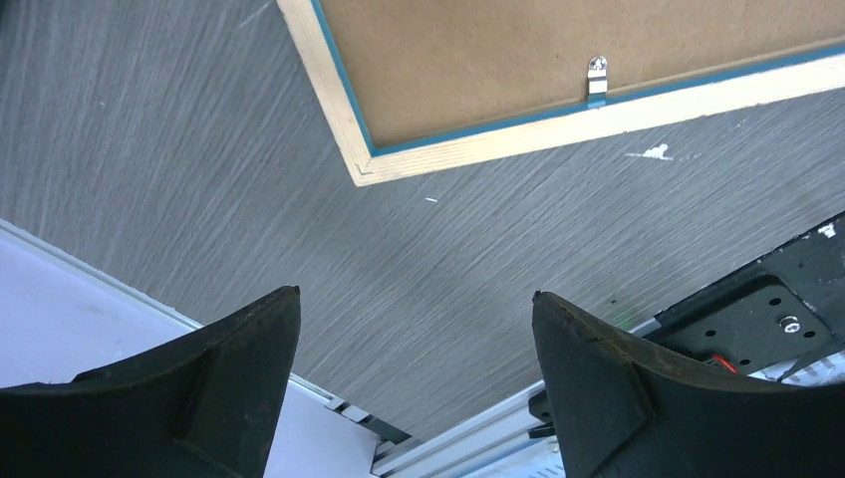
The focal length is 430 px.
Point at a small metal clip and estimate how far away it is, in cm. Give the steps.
Location: (597, 70)
Opposite edges: (597, 56), (597, 107)
Apparent span = 107 - 56 = 51 px
Actual span: about 2.3 cm
Distance from the camera = focal length * actual span / apparent span = 430 * 2.3 / 51 = 19.4 cm
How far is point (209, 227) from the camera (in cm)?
28.6
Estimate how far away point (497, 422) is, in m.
0.383
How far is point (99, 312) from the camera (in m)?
0.378
